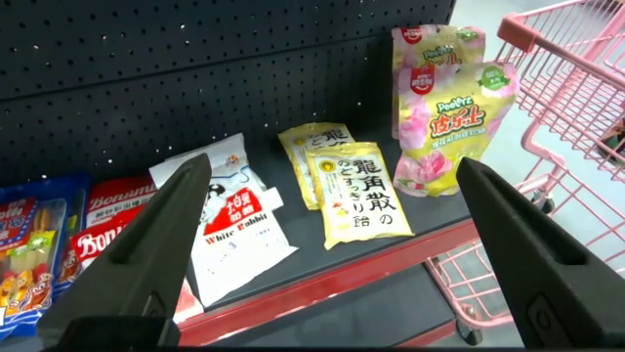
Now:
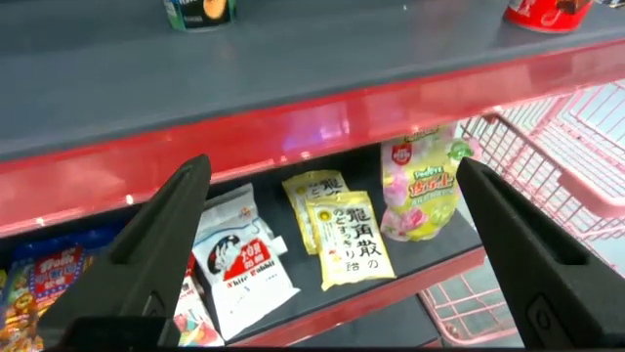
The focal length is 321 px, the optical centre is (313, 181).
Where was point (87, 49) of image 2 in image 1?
out of view
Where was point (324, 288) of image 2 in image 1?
[327, 247]
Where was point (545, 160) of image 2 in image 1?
[603, 82]
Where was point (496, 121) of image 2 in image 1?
[534, 49]
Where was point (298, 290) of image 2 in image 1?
[295, 249]
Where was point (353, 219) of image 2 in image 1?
[360, 171]
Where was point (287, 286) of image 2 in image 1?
[282, 244]
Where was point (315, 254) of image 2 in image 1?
[317, 209]
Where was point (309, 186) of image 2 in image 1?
[309, 137]
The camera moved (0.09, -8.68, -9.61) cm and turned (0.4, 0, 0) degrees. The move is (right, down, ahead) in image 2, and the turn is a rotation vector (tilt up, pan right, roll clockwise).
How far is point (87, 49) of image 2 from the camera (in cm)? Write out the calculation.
In image 1: out of view, so can't triangulate
Depth ~ 27.4 cm
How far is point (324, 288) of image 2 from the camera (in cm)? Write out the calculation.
In image 1: (327, 247)
Lens distortion: small
With the camera's turn undone = (327, 247) rotated by (-0.4, 0, 0) degrees = (327, 249)
Shift in y = 249 - 288 = -39 px
Pixels from centre = 249 - 181 = 68 px
Depth = (focal length * move down - pixels from centre * move ahead) / shift = (321 * (-8.68) - 68 * (-9.61)) / (-39) = (-2786.28 - (-653.48)) / (-39) = -2132.8 / (-39) = 54.7 cm
